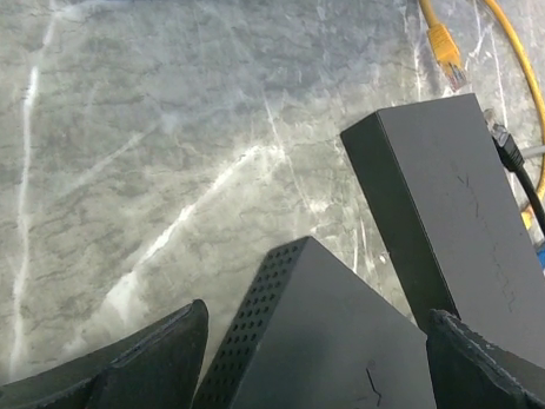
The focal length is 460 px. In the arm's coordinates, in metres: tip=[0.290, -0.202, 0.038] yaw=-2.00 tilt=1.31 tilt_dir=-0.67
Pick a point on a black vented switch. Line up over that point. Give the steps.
Black vented switch: at (430, 171)
Spot straight below the gripper: (301, 320)
Offset right in the image ≈ 0.070 m
Offset up in the image ≈ 0.082 m
Image right, in the arm's axes = (cos(yaw), sin(yaw)) = (cos(-2.00), sin(-2.00)) = (-0.416, -0.909)
Image up, in the arm's axes = (-sin(yaw), cos(yaw)) = (0.909, -0.416)
Move = offset right × image right + offset up × image up = 0.070 × (-0.416, -0.909) + 0.082 × (0.909, -0.416) = (0.045, -0.098) m
Target = tip + move = (0.290, -0.202) + (0.045, -0.098) = (0.335, -0.300) m
Distance to move = √(0.045² + (-0.098)²) = 0.108 m
Lined up to begin with (within 0.02 m)? 0.108 ≥ 0.02, so no
